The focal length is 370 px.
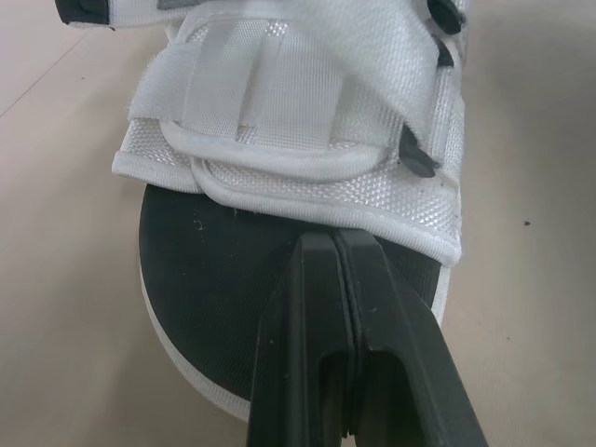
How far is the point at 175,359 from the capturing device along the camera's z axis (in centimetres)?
9.9

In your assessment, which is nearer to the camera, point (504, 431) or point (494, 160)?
point (504, 431)

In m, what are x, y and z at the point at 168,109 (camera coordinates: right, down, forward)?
(-0.041, -0.035, 0.114)

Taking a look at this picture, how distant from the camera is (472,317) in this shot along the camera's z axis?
9.7 centimetres

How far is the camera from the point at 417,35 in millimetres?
87

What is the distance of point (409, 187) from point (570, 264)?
0.053 metres

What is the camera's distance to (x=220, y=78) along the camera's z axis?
104mm

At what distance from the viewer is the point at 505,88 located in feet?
0.524

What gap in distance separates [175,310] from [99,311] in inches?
1.23

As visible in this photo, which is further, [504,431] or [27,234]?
[27,234]

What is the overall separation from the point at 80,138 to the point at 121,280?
3.86 inches

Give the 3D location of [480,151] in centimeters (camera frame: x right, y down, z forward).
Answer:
(6.7, -2.6, 13.6)

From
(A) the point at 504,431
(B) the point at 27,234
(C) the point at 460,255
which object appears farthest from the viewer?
(B) the point at 27,234

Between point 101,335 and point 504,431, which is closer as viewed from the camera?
point 504,431

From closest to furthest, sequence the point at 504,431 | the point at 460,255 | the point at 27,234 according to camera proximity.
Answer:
the point at 504,431
the point at 460,255
the point at 27,234

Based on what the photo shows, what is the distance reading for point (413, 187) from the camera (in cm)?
9.8

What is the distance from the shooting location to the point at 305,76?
0.094m

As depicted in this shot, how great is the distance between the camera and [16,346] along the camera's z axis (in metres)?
0.111

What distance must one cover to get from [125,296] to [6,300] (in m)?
0.046

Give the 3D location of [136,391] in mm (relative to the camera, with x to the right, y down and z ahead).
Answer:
(-43, 45, 96)

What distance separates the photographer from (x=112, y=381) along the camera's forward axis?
0.324 feet

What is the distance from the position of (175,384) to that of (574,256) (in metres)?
0.117

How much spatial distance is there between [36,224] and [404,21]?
149 millimetres
